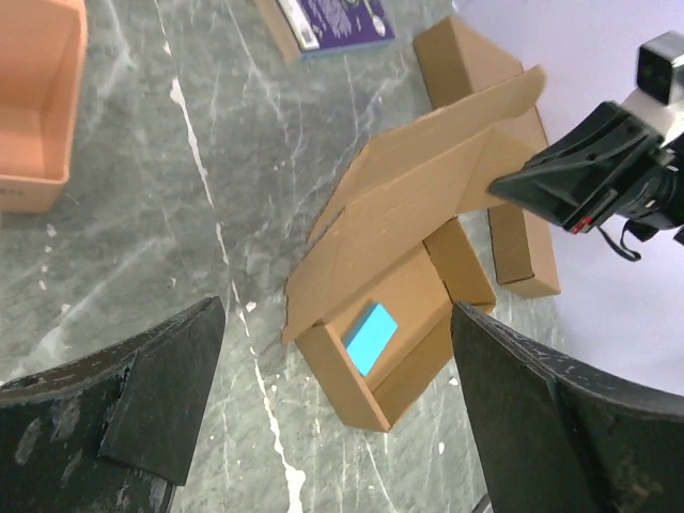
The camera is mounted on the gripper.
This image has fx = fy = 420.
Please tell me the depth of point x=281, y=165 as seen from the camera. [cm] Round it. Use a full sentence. The image puts point x=281, y=165 at a depth of 36 cm.
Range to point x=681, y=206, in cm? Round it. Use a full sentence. The image puts point x=681, y=206 at a depth of 37 cm.
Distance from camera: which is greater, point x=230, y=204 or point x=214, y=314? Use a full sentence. Between point x=230, y=204 and point x=214, y=314, the object deeper in the scene is point x=230, y=204.
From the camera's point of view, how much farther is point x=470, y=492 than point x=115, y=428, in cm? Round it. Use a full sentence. How much farther point x=470, y=492 is than point x=115, y=428 from the camera: 34 cm.
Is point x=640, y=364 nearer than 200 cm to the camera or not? yes
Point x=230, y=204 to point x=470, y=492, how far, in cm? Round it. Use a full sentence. The distance from point x=230, y=204 to point x=470, y=492 is 36 cm.
